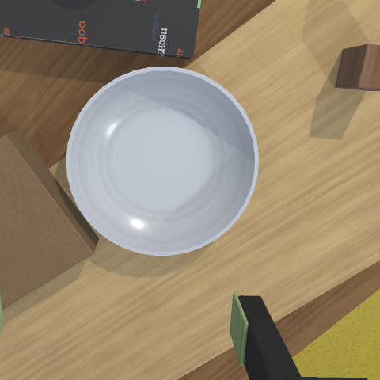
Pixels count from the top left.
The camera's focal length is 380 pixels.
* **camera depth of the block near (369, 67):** 11.2in
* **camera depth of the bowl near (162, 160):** 12.6in
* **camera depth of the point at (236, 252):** 13.8in
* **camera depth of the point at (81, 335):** 14.1in
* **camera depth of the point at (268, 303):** 14.5in
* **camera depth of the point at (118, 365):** 14.6in
